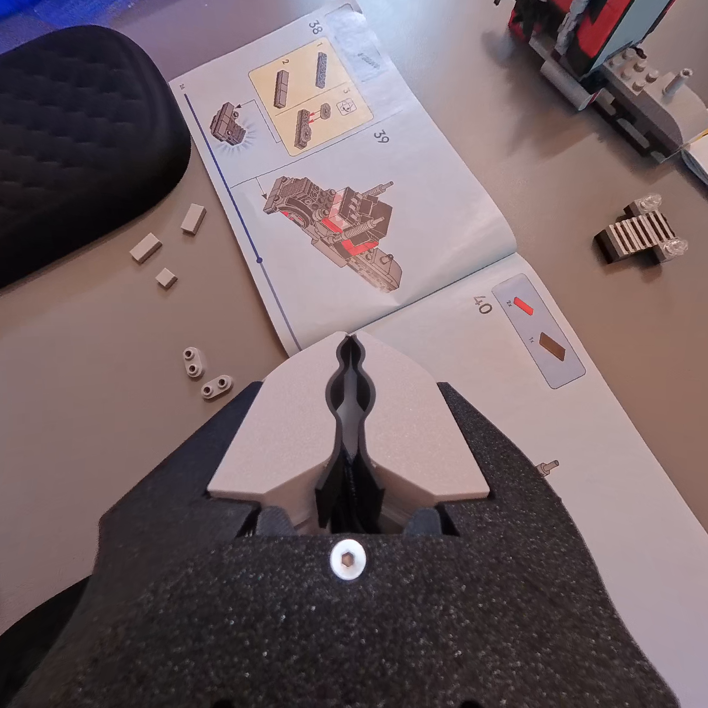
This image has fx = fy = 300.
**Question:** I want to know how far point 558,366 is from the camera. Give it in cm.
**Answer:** Approx. 13.9cm.

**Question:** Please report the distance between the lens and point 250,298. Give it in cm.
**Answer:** Approx. 15.7cm.

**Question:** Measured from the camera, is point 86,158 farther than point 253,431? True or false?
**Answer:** True.

